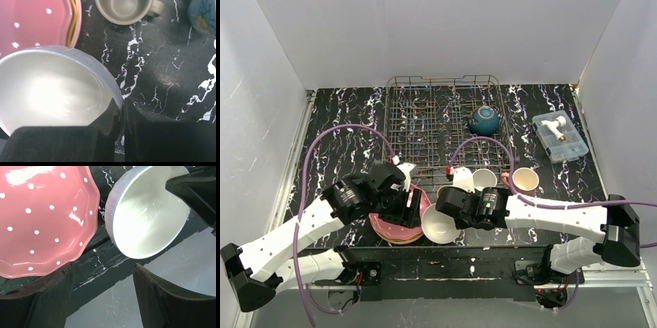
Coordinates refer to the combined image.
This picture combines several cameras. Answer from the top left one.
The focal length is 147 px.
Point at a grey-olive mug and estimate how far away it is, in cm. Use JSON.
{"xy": [124, 10], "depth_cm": 21.1}
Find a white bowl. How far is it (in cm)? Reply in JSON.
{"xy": [48, 91], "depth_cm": 15.5}
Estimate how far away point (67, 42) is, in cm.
19.4
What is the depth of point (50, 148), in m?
0.030
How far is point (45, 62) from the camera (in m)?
0.133
